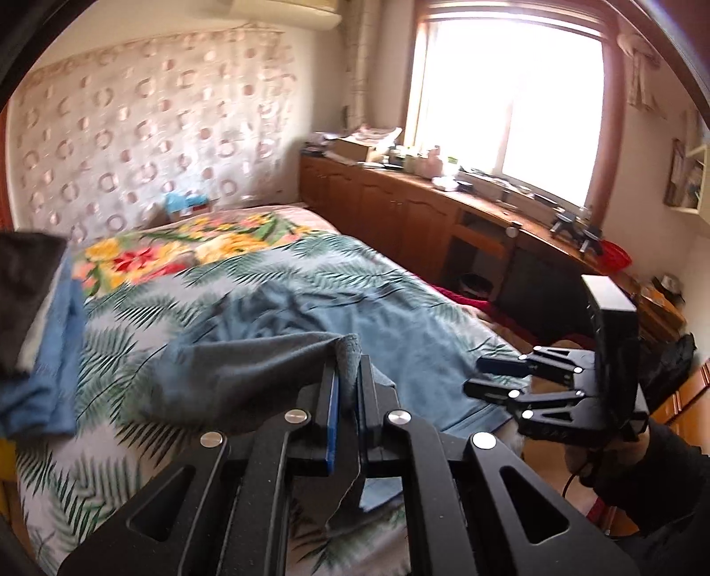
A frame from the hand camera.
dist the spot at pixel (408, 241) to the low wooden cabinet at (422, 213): 21.8 centimeters
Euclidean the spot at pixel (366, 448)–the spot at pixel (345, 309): 32.3 centimeters
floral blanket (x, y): (178, 248)
